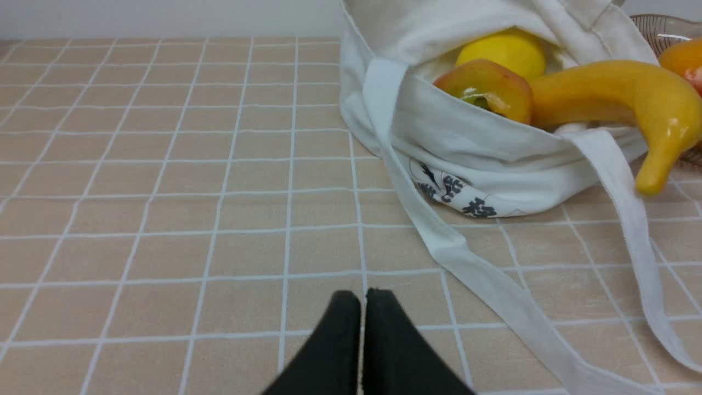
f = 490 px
Question: depth of point (537,220)
A) 158 cm
B) 16 cm
C) 34 cm
D) 73 cm
Answer: C)

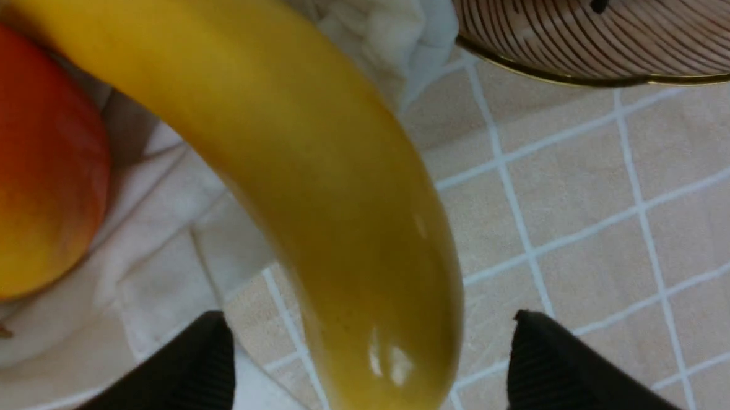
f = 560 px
Question: depth of point (80,189)
A) 32 cm
B) 14 cm
C) 48 cm
D) 21 cm
Answer: B)

